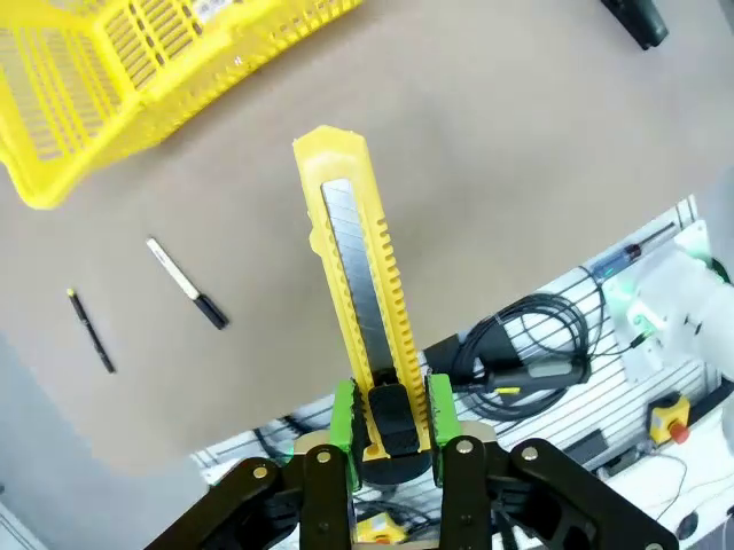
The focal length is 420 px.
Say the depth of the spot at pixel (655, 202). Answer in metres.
0.40 metres

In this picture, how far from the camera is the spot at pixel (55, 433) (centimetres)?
179 centimetres

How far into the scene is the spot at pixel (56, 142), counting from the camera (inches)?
11 inches

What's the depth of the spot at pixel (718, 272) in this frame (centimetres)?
56 centimetres

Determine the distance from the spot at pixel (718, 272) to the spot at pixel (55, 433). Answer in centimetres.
288 centimetres

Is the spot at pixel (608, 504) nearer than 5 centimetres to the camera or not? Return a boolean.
False

